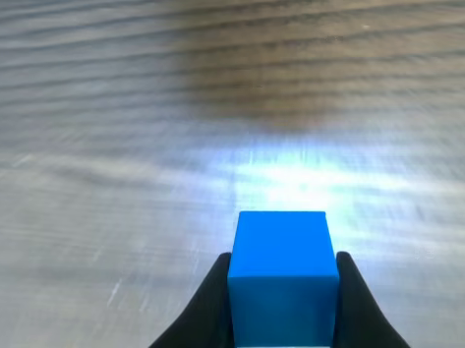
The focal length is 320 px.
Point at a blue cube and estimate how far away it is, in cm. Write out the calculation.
Pixel: (283, 274)
Opposite edges: (228, 279), (338, 279)
Span in the image = 338 - 228 = 110 px
Physical span: about 2.6 cm
Depth = focal length * physical span / span in the image = 320 * 2.6 / 110 = 7.6 cm
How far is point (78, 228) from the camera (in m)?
0.18
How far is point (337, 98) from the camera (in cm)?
15.1
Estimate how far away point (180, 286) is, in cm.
19.4
